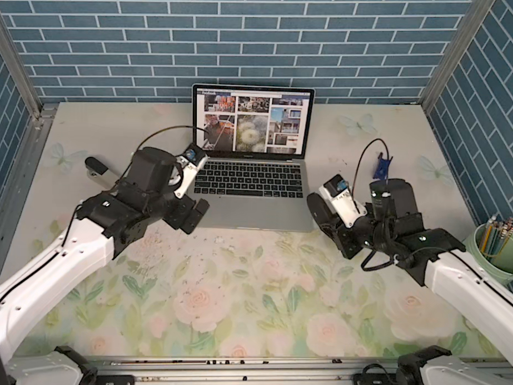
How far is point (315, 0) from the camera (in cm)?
100.1
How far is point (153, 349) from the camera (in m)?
0.810
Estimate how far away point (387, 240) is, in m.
0.637
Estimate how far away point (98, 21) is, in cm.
104.9
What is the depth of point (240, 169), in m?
1.084
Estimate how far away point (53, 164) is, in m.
1.098
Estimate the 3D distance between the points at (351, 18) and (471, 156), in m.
0.475
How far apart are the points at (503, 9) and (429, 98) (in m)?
0.340
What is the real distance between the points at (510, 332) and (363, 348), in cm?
39.9
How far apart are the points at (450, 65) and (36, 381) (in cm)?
119.8
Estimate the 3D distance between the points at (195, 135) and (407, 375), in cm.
67.4
